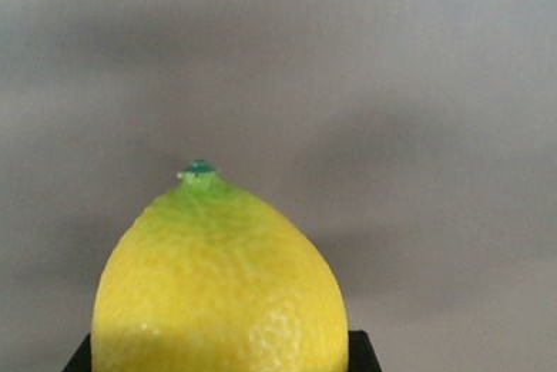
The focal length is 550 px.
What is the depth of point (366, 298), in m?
0.21
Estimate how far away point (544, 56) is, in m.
0.18
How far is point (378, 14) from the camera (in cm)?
17.4
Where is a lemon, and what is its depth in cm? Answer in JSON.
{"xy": [218, 339], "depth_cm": 11.2}
